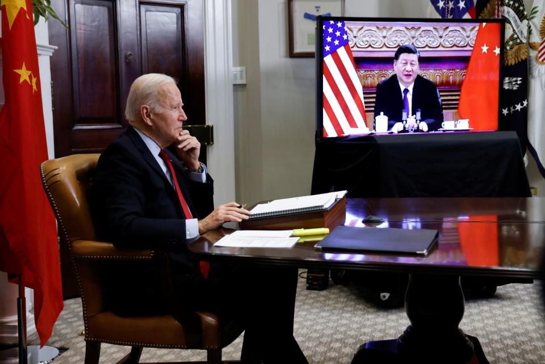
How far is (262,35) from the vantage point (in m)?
3.86

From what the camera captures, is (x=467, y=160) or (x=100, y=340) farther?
(x=467, y=160)

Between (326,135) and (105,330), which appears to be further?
(326,135)

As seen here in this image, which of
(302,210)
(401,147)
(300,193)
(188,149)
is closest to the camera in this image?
(302,210)

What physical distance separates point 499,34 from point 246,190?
2015 mm

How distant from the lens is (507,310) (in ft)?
9.57

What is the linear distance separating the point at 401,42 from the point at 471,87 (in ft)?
1.83

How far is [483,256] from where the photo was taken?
1.20m

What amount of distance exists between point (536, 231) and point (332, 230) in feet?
1.73

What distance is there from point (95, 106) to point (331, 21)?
153 cm

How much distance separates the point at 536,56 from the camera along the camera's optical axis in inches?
146

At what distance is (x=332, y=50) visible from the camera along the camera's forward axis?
10.9ft

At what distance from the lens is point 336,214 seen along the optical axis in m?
1.76

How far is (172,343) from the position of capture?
5.26 feet

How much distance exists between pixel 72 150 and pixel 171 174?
168 centimetres

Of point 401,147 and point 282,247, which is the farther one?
point 401,147

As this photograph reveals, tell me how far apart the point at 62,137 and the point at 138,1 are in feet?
3.24

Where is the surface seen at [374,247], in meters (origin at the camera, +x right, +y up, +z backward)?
(0.24, -0.15, -1.29)

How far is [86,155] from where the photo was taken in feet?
6.18

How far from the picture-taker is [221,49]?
3854 millimetres

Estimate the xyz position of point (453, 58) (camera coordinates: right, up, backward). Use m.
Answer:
(1.16, 0.79, -3.56)

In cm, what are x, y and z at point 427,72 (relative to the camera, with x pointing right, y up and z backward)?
(98, 69, -352)

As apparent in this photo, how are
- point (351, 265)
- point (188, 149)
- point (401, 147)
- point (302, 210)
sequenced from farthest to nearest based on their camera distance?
point (401, 147) → point (188, 149) → point (302, 210) → point (351, 265)
